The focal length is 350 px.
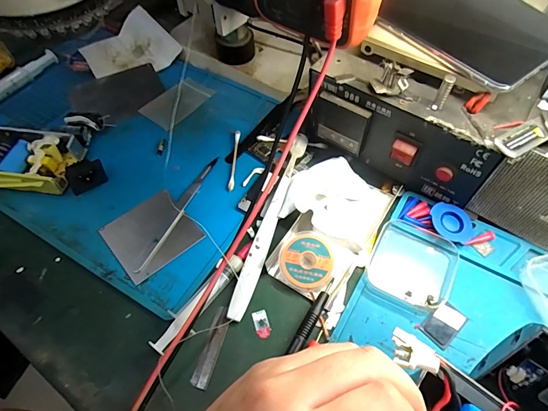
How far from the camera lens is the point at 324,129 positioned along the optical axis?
0.32 metres

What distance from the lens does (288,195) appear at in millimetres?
309

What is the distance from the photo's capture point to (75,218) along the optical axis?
12.39 inches

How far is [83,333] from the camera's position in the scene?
0.26 metres

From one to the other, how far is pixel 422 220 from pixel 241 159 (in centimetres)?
17.6

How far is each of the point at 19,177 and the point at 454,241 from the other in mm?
372

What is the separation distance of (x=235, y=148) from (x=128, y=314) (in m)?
0.18

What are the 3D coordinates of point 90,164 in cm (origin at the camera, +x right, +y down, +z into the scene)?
(-16.3, -3.6, 32.0)

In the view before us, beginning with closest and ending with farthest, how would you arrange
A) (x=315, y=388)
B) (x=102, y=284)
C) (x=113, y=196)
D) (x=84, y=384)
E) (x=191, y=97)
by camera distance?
(x=315, y=388) < (x=84, y=384) < (x=102, y=284) < (x=113, y=196) < (x=191, y=97)

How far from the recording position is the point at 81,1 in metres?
0.22

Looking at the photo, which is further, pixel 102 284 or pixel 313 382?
pixel 102 284

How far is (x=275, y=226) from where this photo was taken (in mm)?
300

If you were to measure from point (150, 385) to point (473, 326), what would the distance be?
22.9 cm

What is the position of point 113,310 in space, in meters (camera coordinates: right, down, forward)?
(-0.122, 0.081, 0.274)

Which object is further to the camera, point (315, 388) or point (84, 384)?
point (84, 384)

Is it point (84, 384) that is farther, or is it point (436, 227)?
point (436, 227)

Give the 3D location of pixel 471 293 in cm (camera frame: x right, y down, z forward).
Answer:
(15.4, 6.8, 26.8)

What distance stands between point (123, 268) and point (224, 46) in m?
0.25

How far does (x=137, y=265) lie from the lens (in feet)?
0.95

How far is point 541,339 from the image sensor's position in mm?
180

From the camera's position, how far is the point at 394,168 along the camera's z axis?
1.011ft

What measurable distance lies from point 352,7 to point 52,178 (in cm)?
27.9

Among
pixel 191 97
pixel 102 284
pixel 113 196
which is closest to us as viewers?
pixel 102 284
